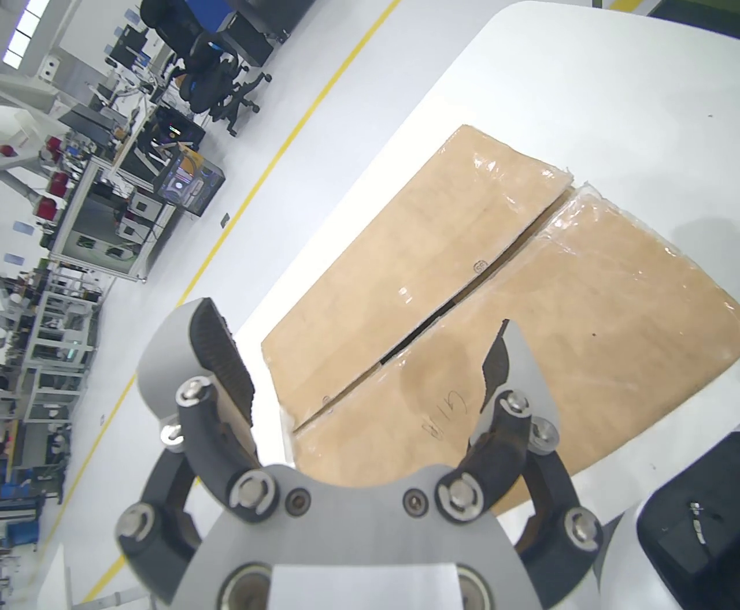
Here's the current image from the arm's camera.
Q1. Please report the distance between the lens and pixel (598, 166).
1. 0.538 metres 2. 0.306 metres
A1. 2

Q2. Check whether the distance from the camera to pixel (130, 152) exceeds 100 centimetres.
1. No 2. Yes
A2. 2

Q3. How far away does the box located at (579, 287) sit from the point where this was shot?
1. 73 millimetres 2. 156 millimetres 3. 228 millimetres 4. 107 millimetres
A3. 2

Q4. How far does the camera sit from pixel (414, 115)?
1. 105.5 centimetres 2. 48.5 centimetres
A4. 2

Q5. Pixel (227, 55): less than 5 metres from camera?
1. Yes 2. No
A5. 1

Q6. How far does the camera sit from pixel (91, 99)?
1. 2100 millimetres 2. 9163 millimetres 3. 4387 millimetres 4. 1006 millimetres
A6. 3

